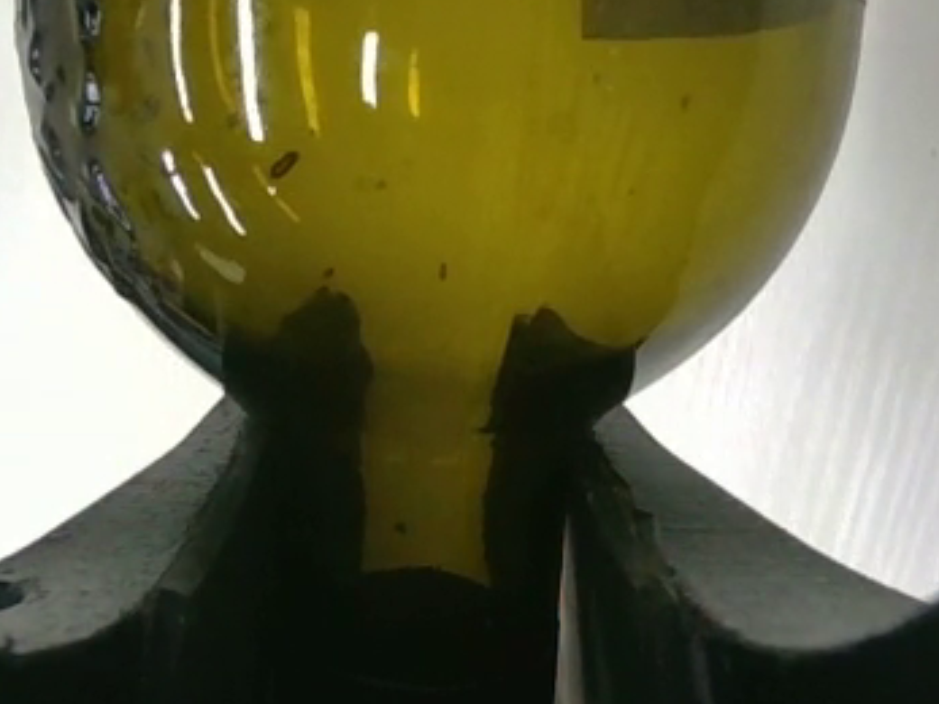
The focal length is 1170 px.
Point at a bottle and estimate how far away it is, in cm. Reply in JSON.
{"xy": [437, 123], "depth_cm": 8.6}
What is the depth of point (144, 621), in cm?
6.9
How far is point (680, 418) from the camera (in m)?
0.26
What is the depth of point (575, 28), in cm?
8.6
